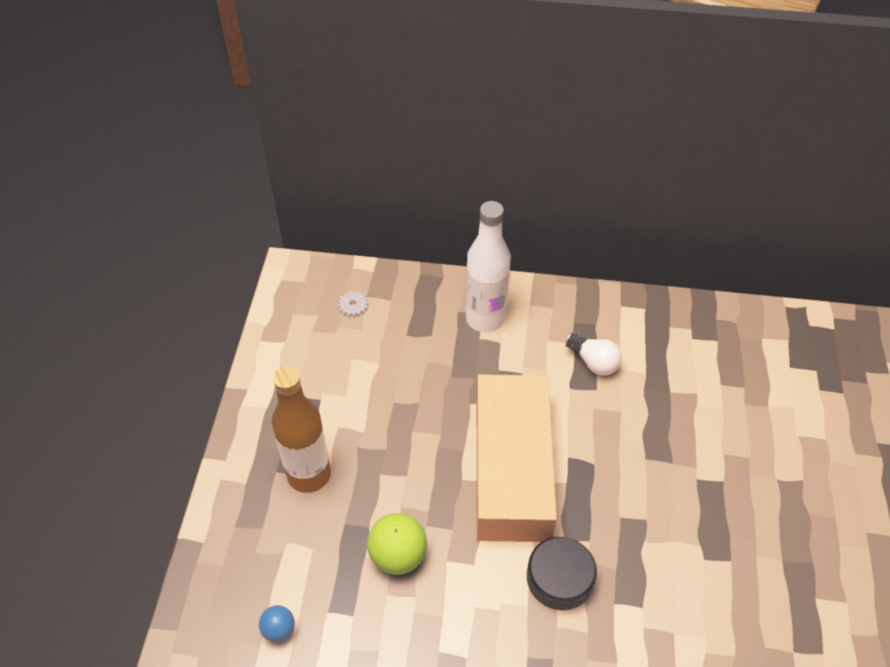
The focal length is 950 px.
Distance of the can at pixel (561, 573) from the lens, in metres? A rough figure will do. -> about 1.2m
Distance of the gear at pixel (353, 300) from the lens, in metres? A rough figure will do. -> about 1.4m
Distance of the box at pixel (514, 459) from the lens, in metres? A rough figure will do. -> about 1.2m
Distance of point (538, 380) from the lens, in metres? A rough figure will do. -> about 1.3m
Distance of point (299, 439) from the lens, in metres? A rough figure will do. -> about 1.2m
